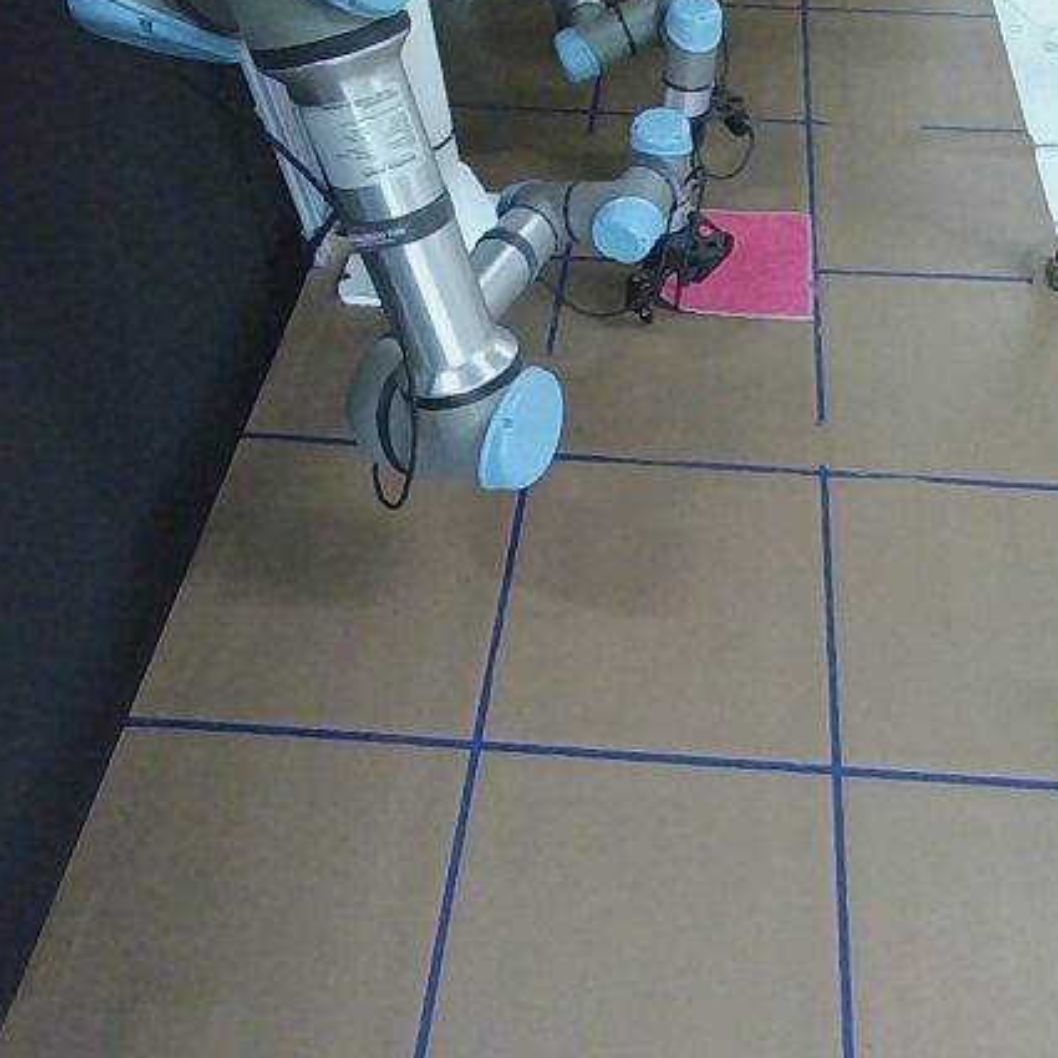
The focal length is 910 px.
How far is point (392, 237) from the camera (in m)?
0.72
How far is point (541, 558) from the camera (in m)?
1.16
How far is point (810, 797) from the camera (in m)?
0.99
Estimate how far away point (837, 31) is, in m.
1.88
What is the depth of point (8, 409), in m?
0.92
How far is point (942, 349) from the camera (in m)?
1.36
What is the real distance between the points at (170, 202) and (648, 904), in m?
1.05
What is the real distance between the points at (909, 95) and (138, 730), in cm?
163.5
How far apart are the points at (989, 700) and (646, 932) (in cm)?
46.5
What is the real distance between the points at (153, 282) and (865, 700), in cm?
102.5
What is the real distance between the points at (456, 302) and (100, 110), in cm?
58.5
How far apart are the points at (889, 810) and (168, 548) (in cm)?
101.7
